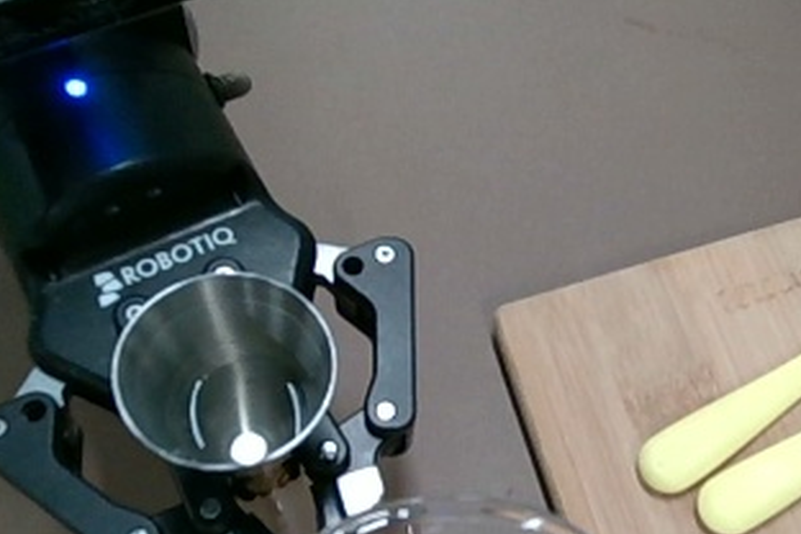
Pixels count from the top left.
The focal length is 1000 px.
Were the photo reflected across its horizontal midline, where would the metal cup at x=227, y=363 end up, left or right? left
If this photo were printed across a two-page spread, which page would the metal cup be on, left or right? left
